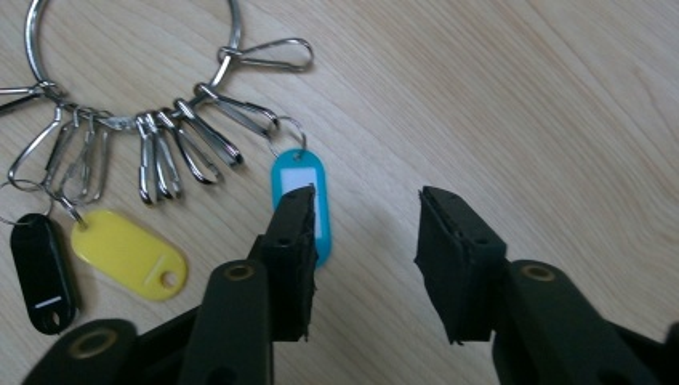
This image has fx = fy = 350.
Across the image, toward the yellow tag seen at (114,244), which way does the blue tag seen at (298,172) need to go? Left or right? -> left
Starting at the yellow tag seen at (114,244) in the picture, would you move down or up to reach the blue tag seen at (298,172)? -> up
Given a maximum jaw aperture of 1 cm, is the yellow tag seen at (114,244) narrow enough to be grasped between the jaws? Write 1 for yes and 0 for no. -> 0
